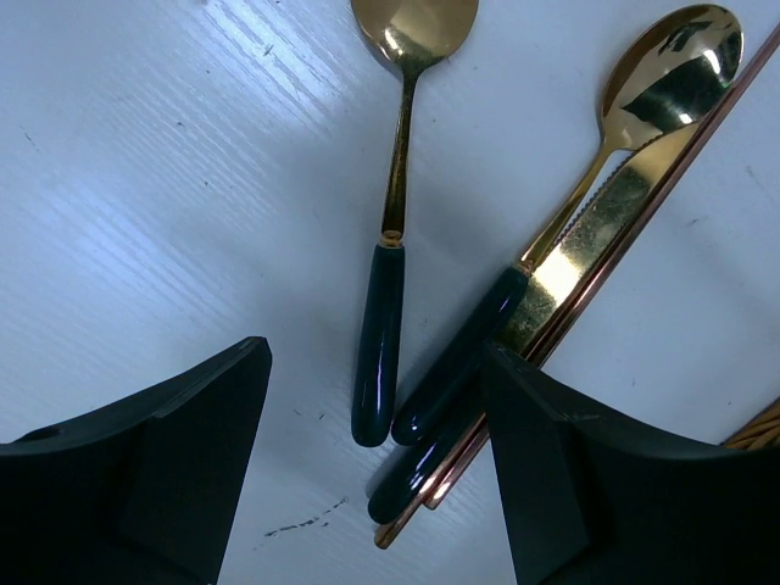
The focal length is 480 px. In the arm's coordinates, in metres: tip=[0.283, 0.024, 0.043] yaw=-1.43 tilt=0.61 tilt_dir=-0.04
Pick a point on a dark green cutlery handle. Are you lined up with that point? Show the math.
Dark green cutlery handle: at (372, 401)
Where the gripper would land if lowered vertically: (364, 323)
Gap right in the image ≈ 0.003 m
Gap up in the image ≈ -0.031 m
Image right, in the arm's axes = (cos(yaw), sin(yaw)) = (cos(-1.43), sin(-1.43)) = (0.140, -0.990)
Image up, in the arm's axes = (-sin(yaw), cos(yaw)) = (0.990, 0.140)
Move = gap right × image right + gap up × image up = 0.003 × (0.140, -0.990) + (-0.031) × (0.990, 0.140) = (-0.030, -0.007) m
Target = tip + move = (0.283, 0.024) + (-0.030, -0.007) = (0.253, 0.017) m
Length of the move = √((-0.030)² + (-0.007)²) = 0.031 m
Lined up (within 0.02 m)? 0.031 ≥ 0.02, so no
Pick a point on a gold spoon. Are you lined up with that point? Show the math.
Gold spoon: at (648, 102)
Where the gripper would land if lowered vertically: (364, 323)
Gap right in the image ≈ 0.088 m
Gap up in the image ≈ 0.075 m
Image right, in the arm's axes = (cos(yaw), sin(yaw)) = (cos(-1.43), sin(-1.43)) = (0.140, -0.990)
Image up, in the arm's axes = (-sin(yaw), cos(yaw)) = (0.990, 0.140)
Move = gap right × image right + gap up × image up = 0.088 × (0.140, -0.990) + 0.075 × (0.990, 0.140) = (0.087, -0.077) m
Target = tip + move = (0.283, 0.024) + (0.087, -0.077) = (0.370, -0.053) m
Length of the move = √(0.087² + (-0.077)²) = 0.116 m
Lined up (within 0.02 m)? 0.116 ≥ 0.02, so no
